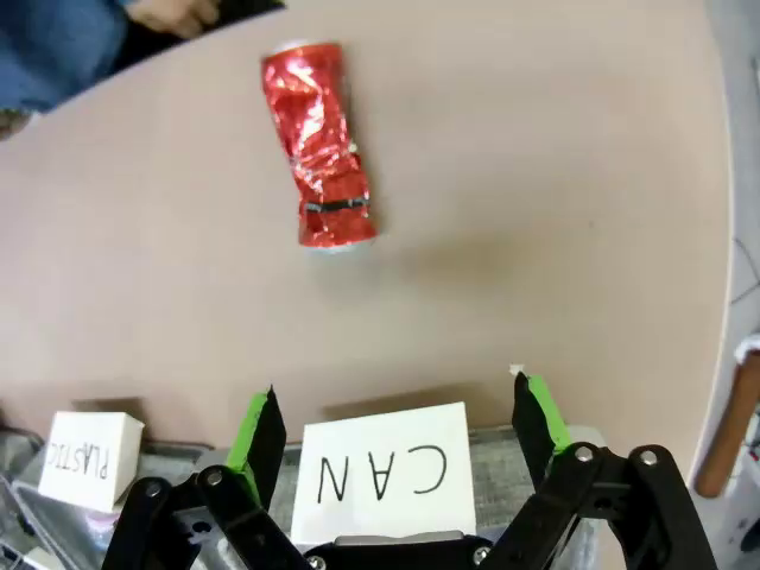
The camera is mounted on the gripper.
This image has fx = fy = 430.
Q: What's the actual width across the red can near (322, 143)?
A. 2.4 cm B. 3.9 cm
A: B. 3.9 cm
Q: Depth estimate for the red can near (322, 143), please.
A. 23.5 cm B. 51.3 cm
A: A. 23.5 cm
